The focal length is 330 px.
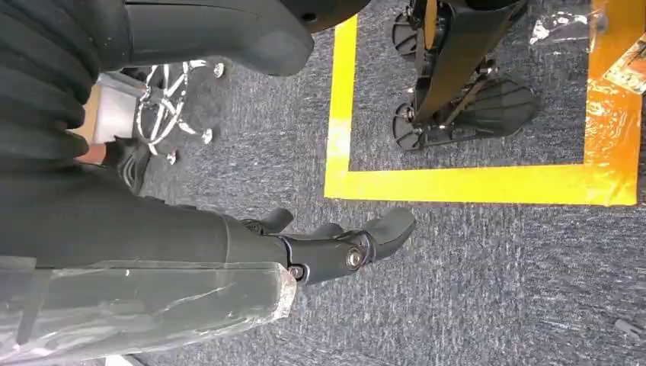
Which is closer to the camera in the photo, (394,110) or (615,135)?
(615,135)

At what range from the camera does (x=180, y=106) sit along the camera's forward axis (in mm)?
1112

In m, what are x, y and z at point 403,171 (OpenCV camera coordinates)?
(0.154, -0.026, 0.632)

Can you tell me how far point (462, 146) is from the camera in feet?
1.88

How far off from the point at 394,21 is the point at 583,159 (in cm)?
42.9

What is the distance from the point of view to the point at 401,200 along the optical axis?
62.7cm

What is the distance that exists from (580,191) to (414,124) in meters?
0.26

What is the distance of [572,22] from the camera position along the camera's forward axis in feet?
1.64

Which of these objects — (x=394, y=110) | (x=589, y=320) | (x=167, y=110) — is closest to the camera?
(x=589, y=320)

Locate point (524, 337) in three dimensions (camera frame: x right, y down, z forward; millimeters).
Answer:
(301, 227, 488)

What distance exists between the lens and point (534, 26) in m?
0.53

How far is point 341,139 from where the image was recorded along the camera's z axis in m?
0.73

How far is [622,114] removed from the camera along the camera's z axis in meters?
0.45

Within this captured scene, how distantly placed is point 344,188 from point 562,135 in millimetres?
389

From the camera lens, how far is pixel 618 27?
18.44 inches

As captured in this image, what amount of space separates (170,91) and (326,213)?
796mm

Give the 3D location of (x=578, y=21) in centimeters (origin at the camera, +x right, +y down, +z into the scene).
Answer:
(38.8, -24.9, 49.6)

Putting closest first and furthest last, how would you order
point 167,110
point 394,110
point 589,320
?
point 589,320, point 394,110, point 167,110

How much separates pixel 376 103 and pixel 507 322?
0.46 metres

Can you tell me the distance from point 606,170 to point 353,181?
41.0 centimetres

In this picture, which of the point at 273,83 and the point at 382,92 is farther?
the point at 273,83

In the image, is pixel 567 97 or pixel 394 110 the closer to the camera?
pixel 567 97

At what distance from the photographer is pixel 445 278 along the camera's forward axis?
1.846ft
